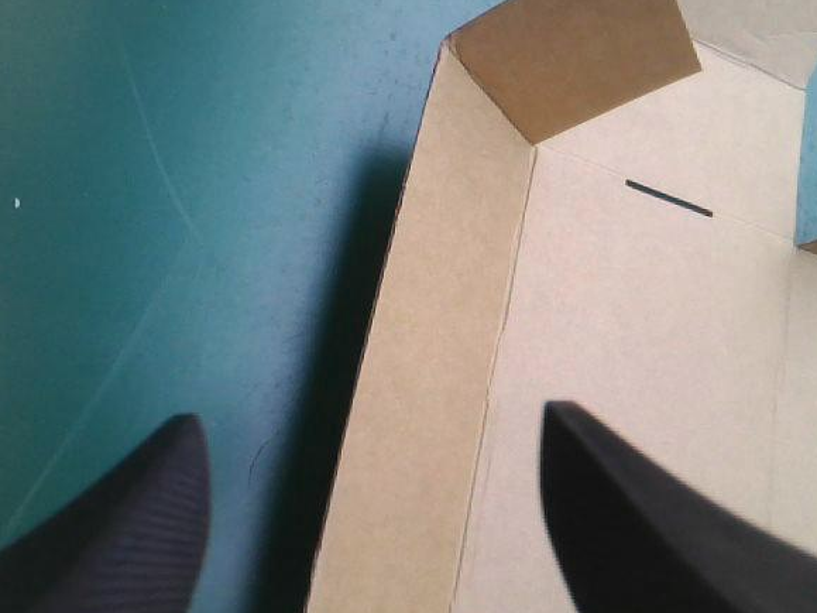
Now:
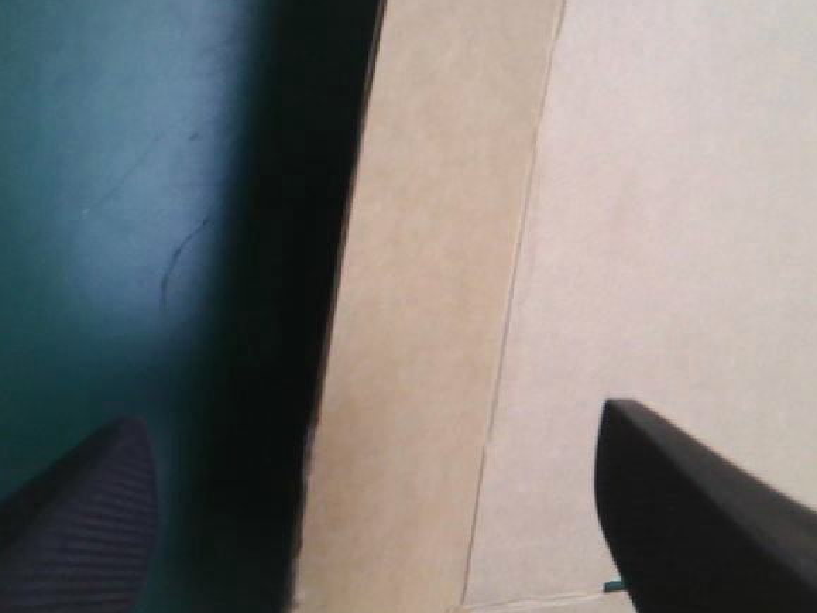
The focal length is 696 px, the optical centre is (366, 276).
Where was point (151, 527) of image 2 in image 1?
on the gripper
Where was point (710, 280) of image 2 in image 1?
hidden
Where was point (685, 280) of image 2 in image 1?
hidden
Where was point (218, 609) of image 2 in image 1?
out of view
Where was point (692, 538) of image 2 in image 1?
on the gripper
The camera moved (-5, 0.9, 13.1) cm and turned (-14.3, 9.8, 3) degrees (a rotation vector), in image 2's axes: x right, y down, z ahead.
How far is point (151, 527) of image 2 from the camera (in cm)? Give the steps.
Match in image 1: it moves with the camera, so can't triangulate
Depth by eye ~ 11.7 cm
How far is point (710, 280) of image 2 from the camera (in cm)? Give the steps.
Match in image 1: hidden, so can't triangulate
Depth by eye ~ 26.2 cm
